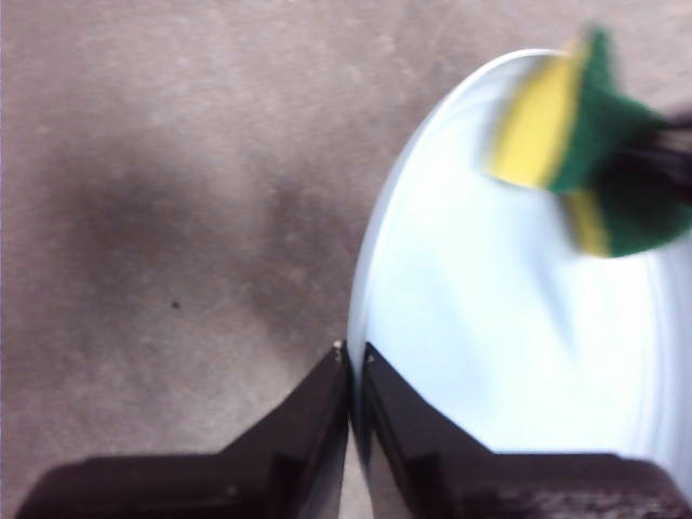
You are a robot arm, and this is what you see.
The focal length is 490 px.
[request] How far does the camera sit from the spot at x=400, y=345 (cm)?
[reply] Close to 14.5cm.
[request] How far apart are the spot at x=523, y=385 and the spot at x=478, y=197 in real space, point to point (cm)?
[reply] 6.9cm or so.
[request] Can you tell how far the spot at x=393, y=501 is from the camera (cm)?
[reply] I'd estimate 8.4cm.
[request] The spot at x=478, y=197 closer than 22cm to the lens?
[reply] yes
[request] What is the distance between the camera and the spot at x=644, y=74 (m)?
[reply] Depth: 0.428m.
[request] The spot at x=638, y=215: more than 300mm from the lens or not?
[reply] no
